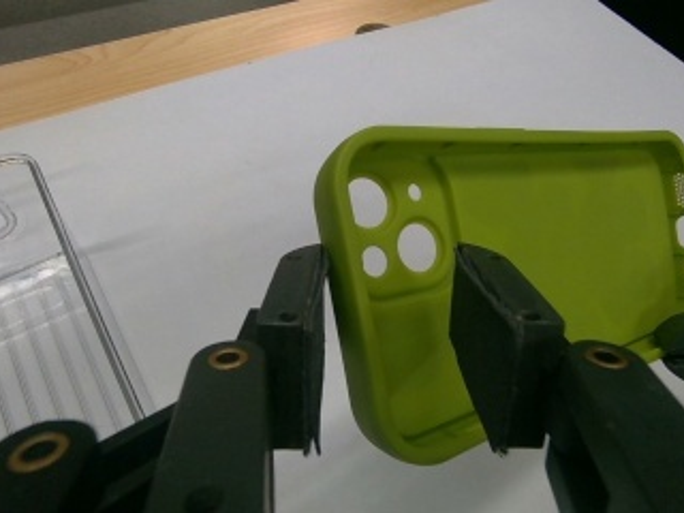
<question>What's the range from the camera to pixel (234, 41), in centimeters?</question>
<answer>around 41.8 cm</answer>
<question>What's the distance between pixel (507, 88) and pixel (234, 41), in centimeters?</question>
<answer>around 24.6 cm</answer>
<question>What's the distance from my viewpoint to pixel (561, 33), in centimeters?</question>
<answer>around 45.5 cm</answer>
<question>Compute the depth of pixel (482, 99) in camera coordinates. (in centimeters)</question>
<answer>around 38.5 cm</answer>
